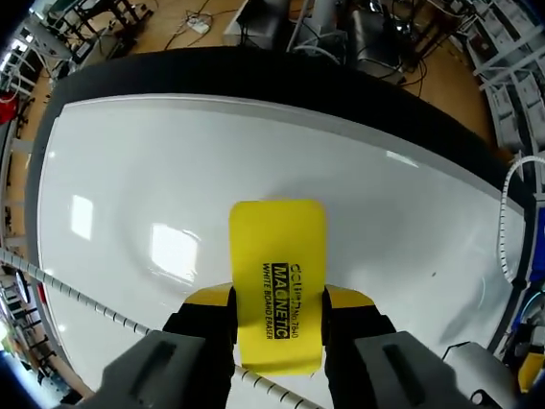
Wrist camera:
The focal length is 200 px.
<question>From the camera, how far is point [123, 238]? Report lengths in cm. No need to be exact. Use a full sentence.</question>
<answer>The depth of point [123, 238] is 15 centimeters.</answer>
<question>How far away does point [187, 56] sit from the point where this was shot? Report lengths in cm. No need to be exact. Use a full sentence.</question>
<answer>The distance between the lens and point [187, 56] is 16 centimeters.</answer>
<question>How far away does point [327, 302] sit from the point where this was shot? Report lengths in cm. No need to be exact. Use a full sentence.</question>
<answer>The distance between the lens and point [327, 302] is 9 centimeters.</answer>
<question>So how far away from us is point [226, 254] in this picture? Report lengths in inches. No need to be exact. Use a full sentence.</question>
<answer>In camera coordinates, point [226, 254] has a depth of 6 inches.</answer>
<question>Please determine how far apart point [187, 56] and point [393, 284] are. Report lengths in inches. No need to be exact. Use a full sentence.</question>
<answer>Going straight from point [187, 56] to point [393, 284] covers 12 inches.</answer>
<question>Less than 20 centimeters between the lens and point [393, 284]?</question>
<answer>Yes</answer>
